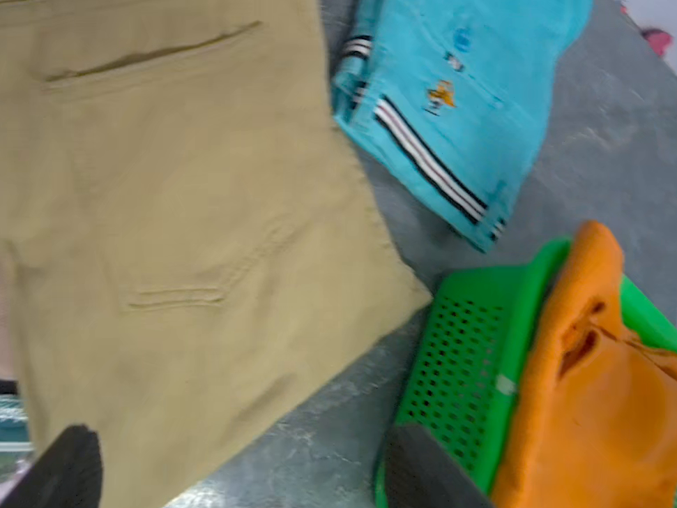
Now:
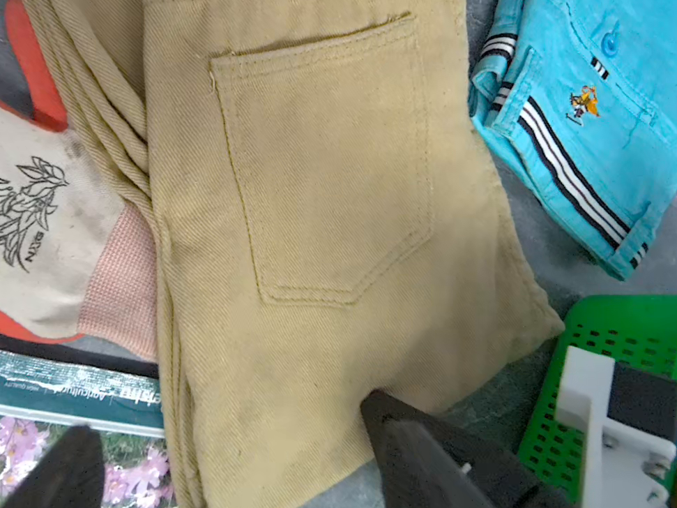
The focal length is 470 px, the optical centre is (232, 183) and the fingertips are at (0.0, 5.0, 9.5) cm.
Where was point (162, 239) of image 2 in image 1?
[5, 264]
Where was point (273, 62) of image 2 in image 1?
[118, 79]
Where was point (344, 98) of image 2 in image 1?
[196, 108]
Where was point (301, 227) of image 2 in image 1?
[160, 234]
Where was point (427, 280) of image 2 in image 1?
[296, 271]
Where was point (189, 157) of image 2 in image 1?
[31, 180]
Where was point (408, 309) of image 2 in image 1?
[279, 299]
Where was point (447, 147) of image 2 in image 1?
[306, 147]
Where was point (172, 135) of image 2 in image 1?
[11, 160]
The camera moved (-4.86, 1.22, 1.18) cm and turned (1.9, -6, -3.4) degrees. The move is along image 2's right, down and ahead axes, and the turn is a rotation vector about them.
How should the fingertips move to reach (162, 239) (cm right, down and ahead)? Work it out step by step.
Same point in image 1: (5, 264)
Lens distortion: small
With the camera's turn undone = (5, 264) rotated by (-1.9, 6, 3.4) degrees = (57, 265)
Shift in x = 57 - 162 = -105 px
Pixels from centre = 57 - 232 = -175 px
Depth = (focal length × move right - pixels from centre × move ahead) / shift = (470 × (-4.86) - (-175) × 1.18) / (-105) = (-2284.2 - (-206.5)) / (-105) = -2077.7 / (-105) = 19.8 cm
Right of the camera ≈ -2.9 cm
Down from the camera ≈ 2.2 cm
From the fingertips = (right, down, depth) - fingertips = (-2.9, 2.2, 19.8) - (0.0, 5.0, 9.5) = (-2.9, -2.8, 10.3) cm
Would the fingertips close on that exact spot? no
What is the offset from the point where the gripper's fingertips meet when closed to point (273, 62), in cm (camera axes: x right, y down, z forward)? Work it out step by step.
Same point in image 1: (118, 79)
Lens distortion: small
With the camera's turn undone = (118, 79) rotated by (-1.9, 6, 3.4) degrees = (175, 92)
Shift in x = 175 - 273 = -98 px
Pixels from centre = 175 - 232 = -57 px
Depth = (focal length × move right - pixels from centre × move ahead) / shift = (470 × (-4.86) - (-57) × 1.18) / (-98) = (-2284.2 - (-67.26)) / (-98) = -2216.94 / (-98) = 22.6 cm
Right of the camera ≈ 2.0 cm
Down from the camera ≈ -5.4 cm
From the fingertips = (right, down, depth) - fingertips = (2.0, -5.4, 22.6) - (0.0, 5.0, 9.5) = (2.0, -10.4, 13.1) cm
Would the fingertips close on that exact spot? no
